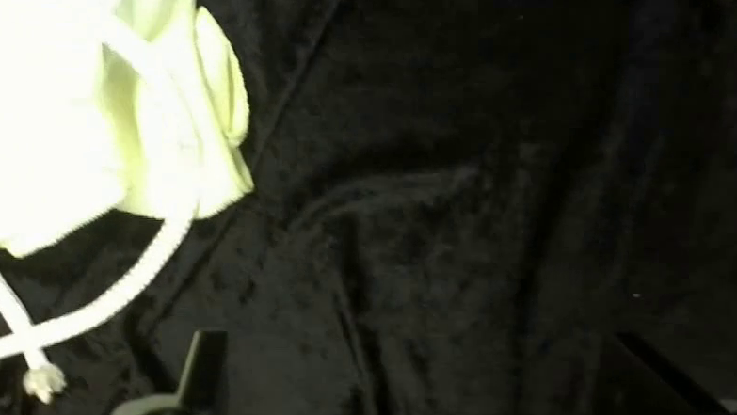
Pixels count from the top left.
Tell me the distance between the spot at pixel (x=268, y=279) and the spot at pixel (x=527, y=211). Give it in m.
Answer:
0.148 metres.
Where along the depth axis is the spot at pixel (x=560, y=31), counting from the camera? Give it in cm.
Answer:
38.8 centimetres.
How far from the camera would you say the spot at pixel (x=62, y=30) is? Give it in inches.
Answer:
13.4 inches.
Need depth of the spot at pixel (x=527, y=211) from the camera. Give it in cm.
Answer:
38.4 centimetres.
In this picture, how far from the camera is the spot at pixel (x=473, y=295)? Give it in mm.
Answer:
385 millimetres.
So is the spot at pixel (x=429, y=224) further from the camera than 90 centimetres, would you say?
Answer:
No.
